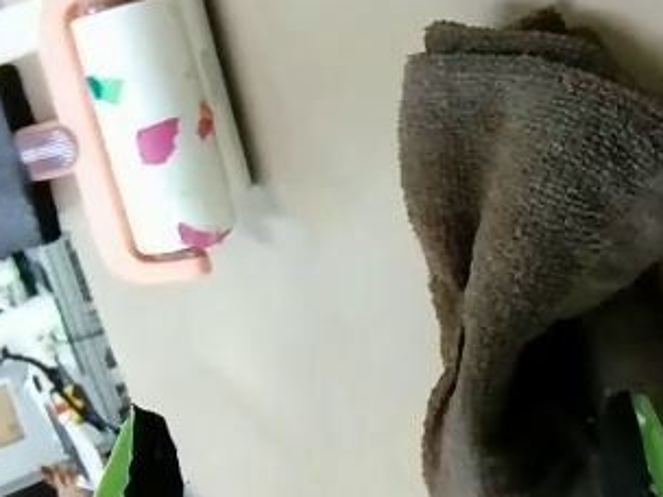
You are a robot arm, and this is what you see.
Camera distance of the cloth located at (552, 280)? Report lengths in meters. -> Depth: 0.153m.
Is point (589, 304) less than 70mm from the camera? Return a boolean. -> False
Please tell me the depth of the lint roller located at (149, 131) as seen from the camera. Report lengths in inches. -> Roughly 12.1in.
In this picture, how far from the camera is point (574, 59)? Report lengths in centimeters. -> 16.4cm or so.
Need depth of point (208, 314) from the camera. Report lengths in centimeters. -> 48.4cm, roughly.
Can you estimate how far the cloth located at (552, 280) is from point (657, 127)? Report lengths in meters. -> Roughly 0.036m in a straight line.
